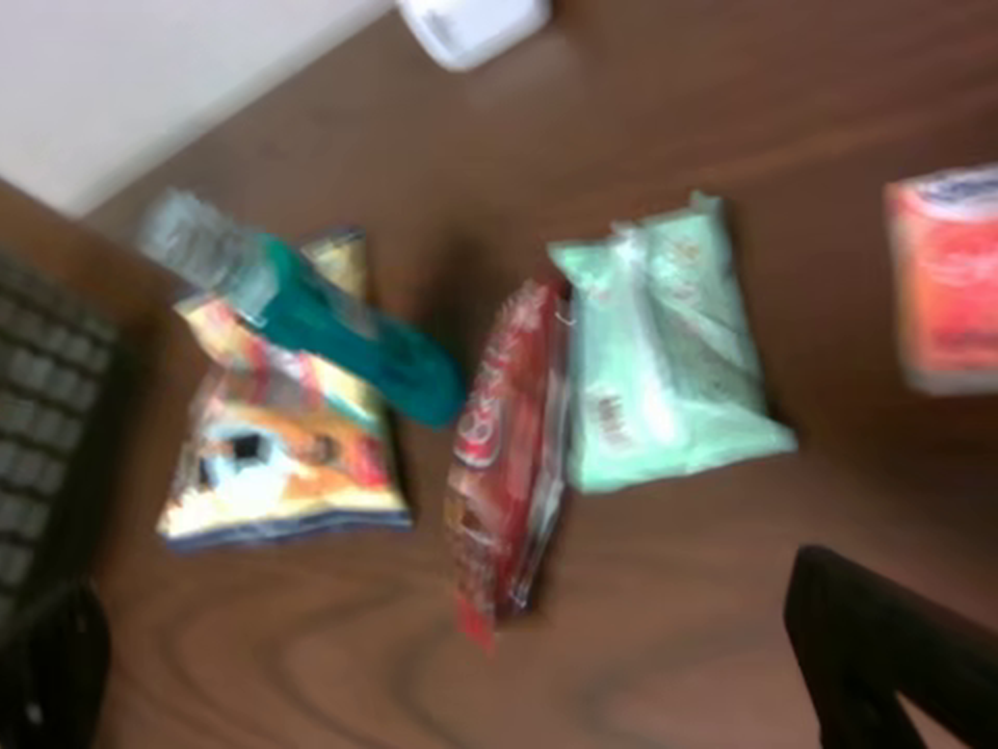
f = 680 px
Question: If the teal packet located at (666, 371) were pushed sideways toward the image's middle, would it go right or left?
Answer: Left.

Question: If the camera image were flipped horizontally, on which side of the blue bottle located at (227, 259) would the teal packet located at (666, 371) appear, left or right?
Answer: Left.

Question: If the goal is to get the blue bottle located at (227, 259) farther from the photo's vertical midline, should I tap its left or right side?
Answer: Right.

